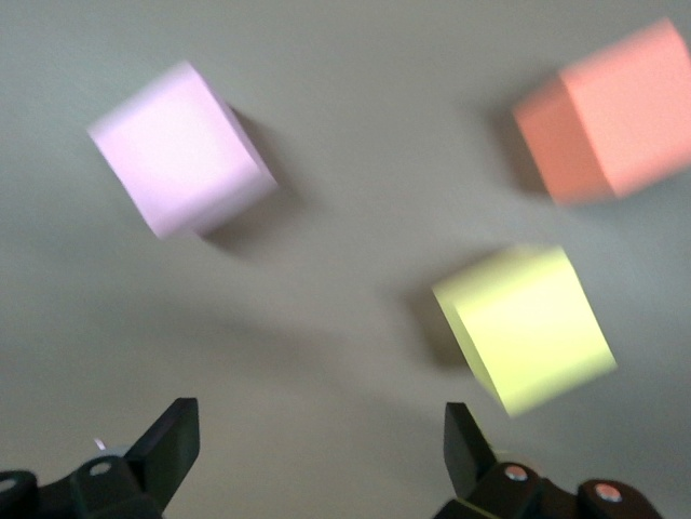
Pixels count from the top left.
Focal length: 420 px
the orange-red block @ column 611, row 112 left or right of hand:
right
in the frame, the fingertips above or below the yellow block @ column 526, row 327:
below
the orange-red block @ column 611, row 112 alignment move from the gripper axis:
right 5.5 inches, then up 5.2 inches
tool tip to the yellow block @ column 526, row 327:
4.5 inches
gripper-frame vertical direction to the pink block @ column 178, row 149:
up
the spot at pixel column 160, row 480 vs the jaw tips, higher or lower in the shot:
lower
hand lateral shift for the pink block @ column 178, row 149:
left 2.9 inches
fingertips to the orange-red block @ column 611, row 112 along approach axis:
2.1 inches
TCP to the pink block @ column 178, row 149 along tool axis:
2.1 inches
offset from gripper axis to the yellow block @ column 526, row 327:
right 4.0 inches, then up 1.0 inches
